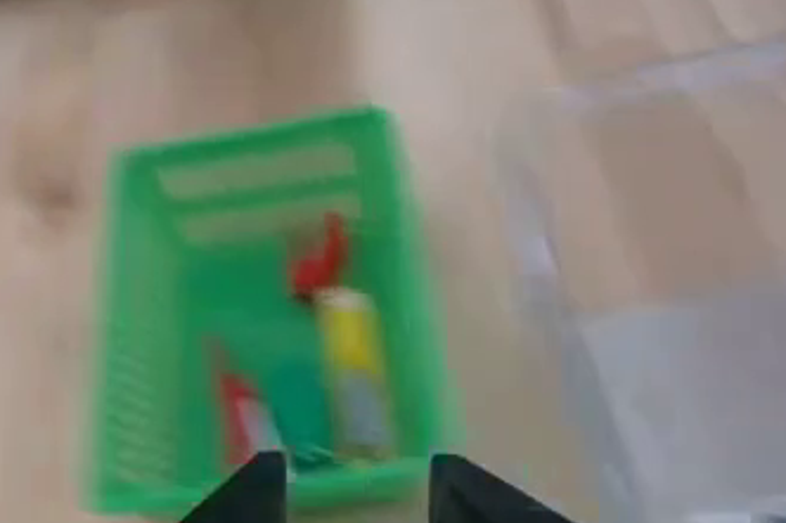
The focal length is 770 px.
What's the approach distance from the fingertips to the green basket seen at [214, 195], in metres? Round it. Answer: 0.23 metres.
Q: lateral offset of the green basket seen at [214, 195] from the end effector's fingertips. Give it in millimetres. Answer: Left by 44 millimetres.
